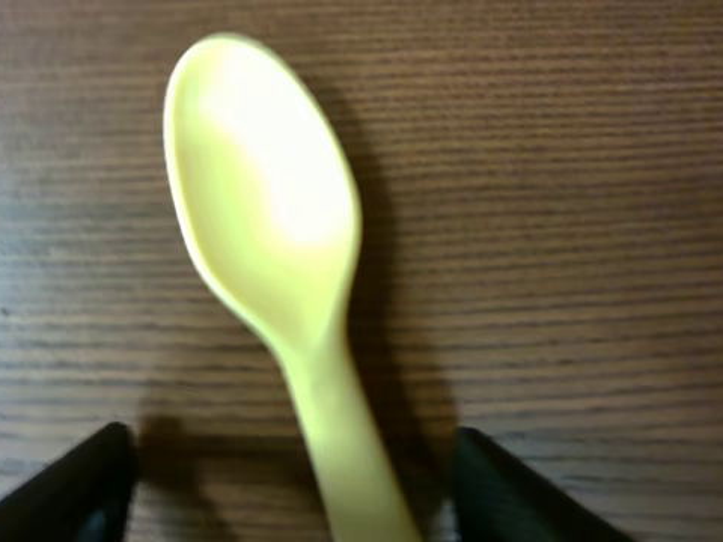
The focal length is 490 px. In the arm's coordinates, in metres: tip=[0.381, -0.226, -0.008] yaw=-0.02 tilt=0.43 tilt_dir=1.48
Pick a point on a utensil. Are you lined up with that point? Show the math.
Utensil: at (259, 175)
Spot straight below the gripper: (289, 441)
Offset right in the image ≈ -0.006 m
Offset up in the image ≈ 0.052 m
Image right, in the arm's axes = (cos(yaw), sin(yaw)) = (cos(-0.02), sin(-0.02)) = (1.000, -0.020)
Image up, in the arm's axes = (-sin(yaw), cos(yaw)) = (0.020, 1.000)
Move = offset right × image right + offset up × image up = -0.006 × (1.000, -0.020) + 0.052 × (0.020, 1.000) = (-0.005, 0.052) m
Goal = tip + move = (0.381, -0.226) + (-0.005, 0.052) = (0.376, -0.174) m
Distance to move = √((-0.005)² + 0.052²) = 0.052 m
Lined up (within 0.02 m)? 0.052 ≥ 0.02, so no
